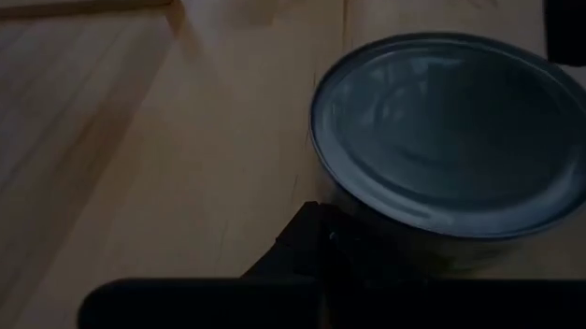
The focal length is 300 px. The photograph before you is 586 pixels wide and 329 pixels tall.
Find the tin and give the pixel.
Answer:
[443,135]

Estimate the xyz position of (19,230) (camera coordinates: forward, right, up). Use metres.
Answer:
(0.130, -0.118, -0.028)

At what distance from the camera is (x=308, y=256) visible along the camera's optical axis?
0.218 ft

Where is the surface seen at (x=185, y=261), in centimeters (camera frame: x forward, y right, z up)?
(11.1, -4.0, -3.6)

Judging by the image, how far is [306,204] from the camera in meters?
0.106

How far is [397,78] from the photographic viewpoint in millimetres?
120

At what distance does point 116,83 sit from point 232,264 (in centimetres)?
14.3

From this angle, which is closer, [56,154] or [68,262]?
[68,262]

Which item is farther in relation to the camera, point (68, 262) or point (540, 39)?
point (540, 39)

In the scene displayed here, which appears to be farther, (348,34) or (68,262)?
(348,34)

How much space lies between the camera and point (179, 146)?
14.6 cm

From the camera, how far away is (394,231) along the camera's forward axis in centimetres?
9.8

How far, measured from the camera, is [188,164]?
13.9 centimetres

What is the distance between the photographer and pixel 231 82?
0.556 feet

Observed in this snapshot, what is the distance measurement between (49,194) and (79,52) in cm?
12.4

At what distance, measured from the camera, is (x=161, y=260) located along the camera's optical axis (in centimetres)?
11.3

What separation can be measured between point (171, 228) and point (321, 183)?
62mm

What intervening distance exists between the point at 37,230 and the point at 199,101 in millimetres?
92
